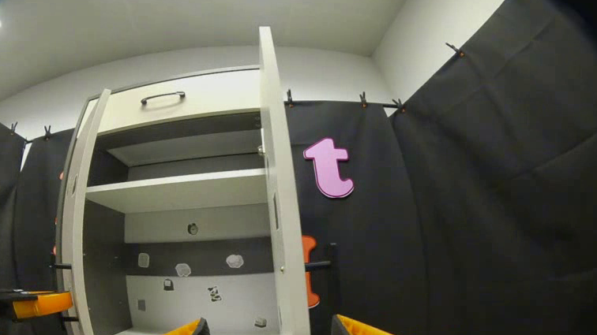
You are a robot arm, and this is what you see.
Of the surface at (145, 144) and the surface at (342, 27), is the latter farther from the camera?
yep
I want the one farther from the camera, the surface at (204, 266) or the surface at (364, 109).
the surface at (364, 109)
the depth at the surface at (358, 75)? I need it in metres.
1.925 m
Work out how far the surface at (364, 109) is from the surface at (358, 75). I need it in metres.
0.954 m
